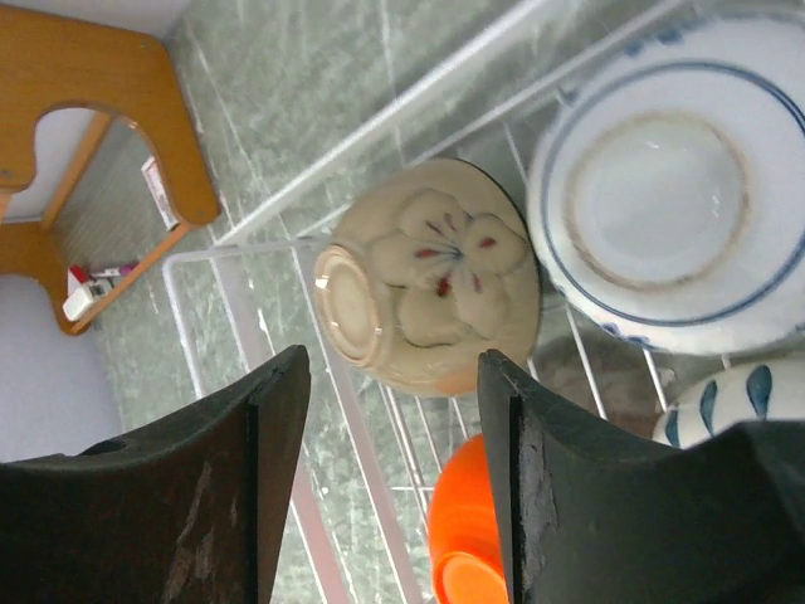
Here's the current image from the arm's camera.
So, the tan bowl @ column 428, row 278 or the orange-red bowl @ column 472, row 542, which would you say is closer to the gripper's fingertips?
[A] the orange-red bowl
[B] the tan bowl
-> B
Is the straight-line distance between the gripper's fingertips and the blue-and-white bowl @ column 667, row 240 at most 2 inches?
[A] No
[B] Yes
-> A
